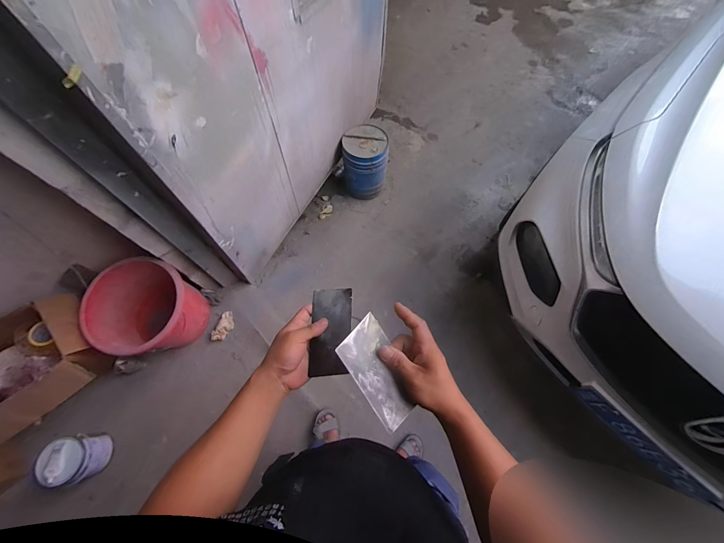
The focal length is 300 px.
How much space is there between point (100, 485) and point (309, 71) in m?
1.847

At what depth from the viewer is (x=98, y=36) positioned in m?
0.577

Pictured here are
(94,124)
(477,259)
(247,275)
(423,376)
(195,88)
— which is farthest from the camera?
(477,259)

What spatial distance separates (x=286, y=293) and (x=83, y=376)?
821mm

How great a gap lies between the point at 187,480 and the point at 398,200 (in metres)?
1.827

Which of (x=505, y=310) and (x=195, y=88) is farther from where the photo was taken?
(x=505, y=310)

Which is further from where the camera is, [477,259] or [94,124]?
[477,259]

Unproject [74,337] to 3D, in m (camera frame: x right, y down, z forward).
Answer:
(-1.086, 0.250, 1.149)

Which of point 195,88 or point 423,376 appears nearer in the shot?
point 423,376

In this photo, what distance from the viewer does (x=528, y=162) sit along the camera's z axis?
210.8 cm

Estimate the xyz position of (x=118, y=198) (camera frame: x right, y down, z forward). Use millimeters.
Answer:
(-696, -209, 870)

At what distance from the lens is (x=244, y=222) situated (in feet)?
4.090

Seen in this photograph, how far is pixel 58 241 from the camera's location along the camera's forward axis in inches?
40.65

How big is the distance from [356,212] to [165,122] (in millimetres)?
1295

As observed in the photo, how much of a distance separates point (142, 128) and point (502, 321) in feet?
5.016

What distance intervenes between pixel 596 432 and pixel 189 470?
133.5 centimetres

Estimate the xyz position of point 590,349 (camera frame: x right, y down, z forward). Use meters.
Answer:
(0.758, 0.258, 1.010)

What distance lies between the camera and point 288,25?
102.0cm

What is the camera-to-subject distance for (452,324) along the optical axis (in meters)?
1.652

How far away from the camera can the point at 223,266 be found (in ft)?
4.625

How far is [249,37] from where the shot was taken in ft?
2.947

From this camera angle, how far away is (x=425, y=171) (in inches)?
83.14

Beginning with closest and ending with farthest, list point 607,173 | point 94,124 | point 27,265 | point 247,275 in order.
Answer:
1. point 94,124
2. point 607,173
3. point 27,265
4. point 247,275
